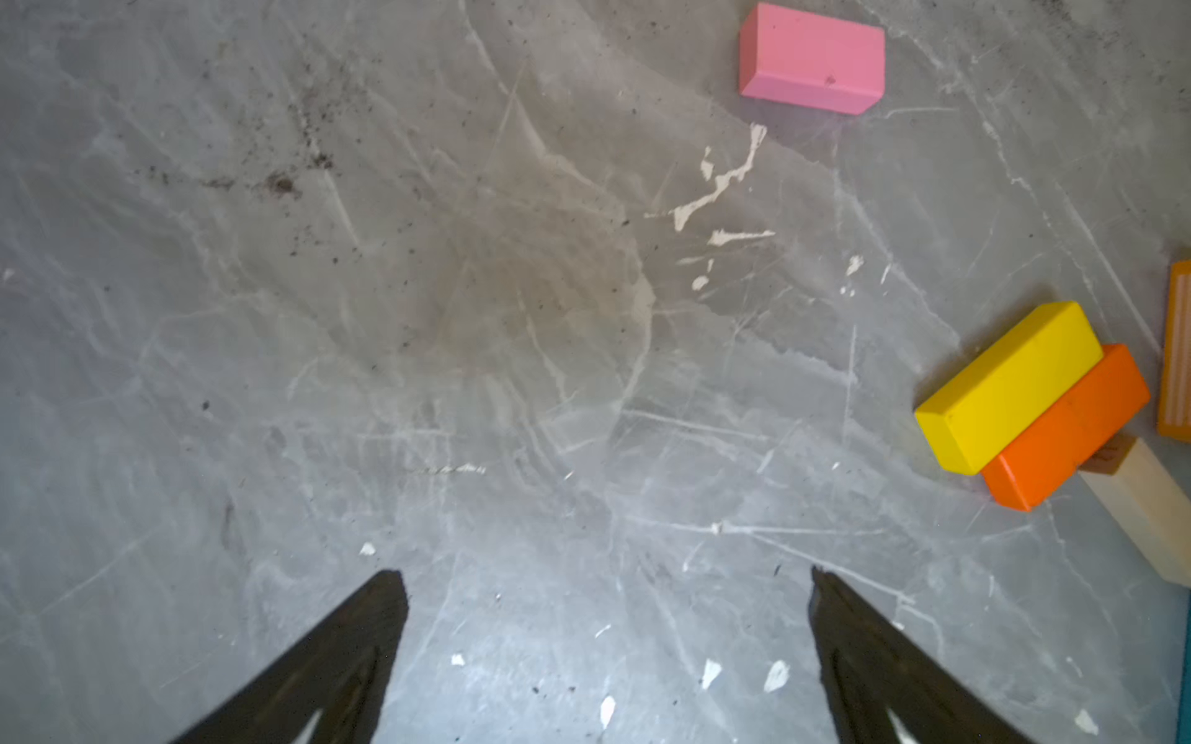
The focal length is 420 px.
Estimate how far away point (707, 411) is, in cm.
17.2
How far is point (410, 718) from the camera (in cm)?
14.7
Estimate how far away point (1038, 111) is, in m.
0.212
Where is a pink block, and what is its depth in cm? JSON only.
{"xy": [812, 60], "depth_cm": 17.2}
